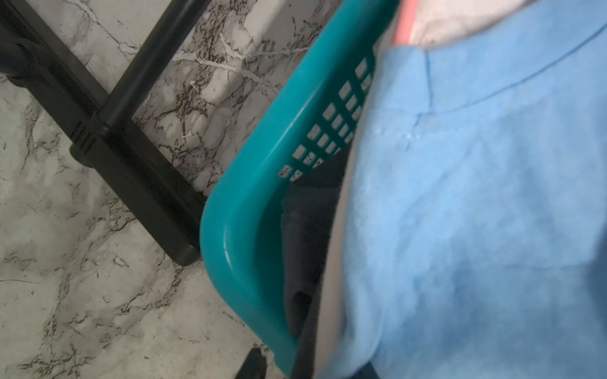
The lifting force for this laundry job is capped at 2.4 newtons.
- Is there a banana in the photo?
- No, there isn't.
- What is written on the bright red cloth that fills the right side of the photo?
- That cloth is light blue, and no writing is visible on it.
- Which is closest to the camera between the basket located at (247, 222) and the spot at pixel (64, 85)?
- The basket located at (247, 222)
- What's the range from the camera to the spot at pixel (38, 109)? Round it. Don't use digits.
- Twenty-five centimetres
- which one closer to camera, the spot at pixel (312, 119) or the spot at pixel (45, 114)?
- The spot at pixel (312, 119)
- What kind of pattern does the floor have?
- A veined, marble-like pattern
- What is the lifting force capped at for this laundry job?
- The lifting force is capped at 2.4 newtons.
